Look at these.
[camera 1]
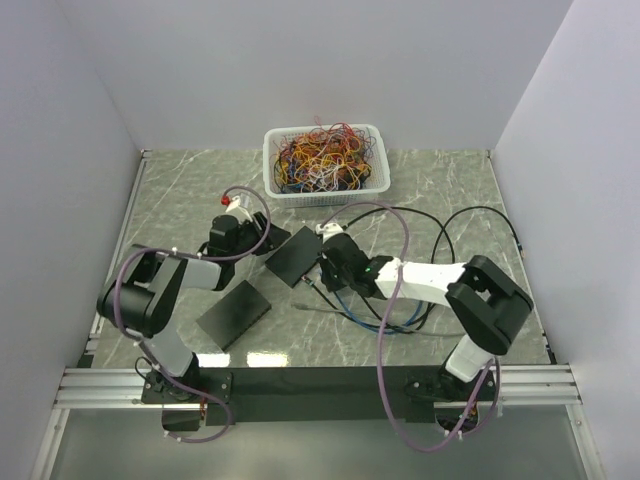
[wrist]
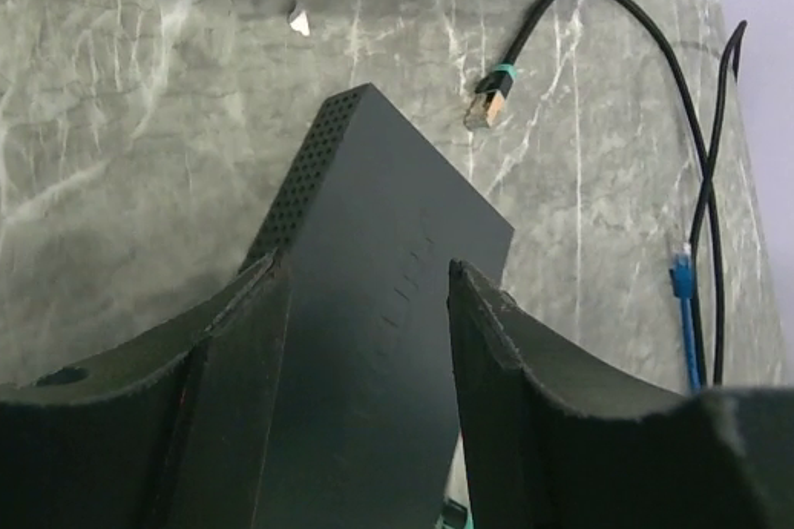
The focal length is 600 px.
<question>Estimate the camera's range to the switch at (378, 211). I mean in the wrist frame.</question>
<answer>Around 207 millimetres.</answer>
